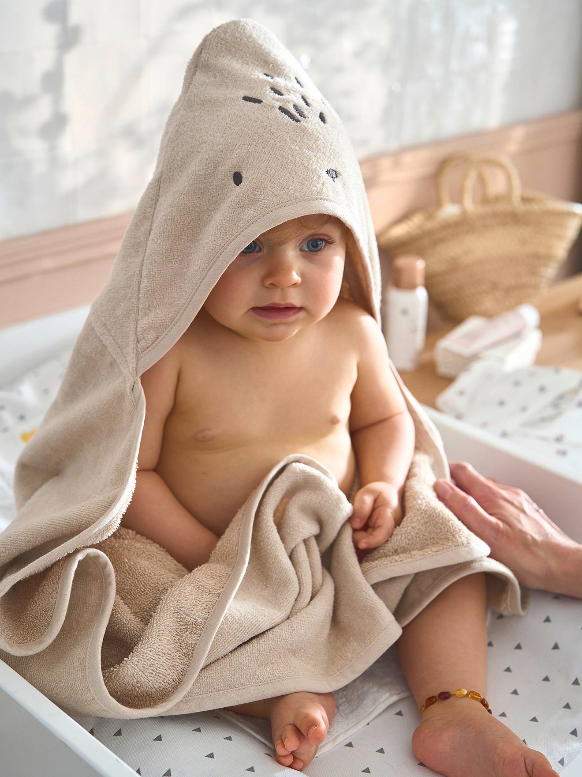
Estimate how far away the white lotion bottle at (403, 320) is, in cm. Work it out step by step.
Edge pixels: (409, 256), (403, 371)
True size ≈ 22.0 cm
Apparent size = sqrt((409 - 403)^2 + (371 - 256)^2) = 115 px
Focal length ≈ 850 px
Depth = focal length * true size / apparent size = 850 * 22.0 / 115 = 162.6 cm
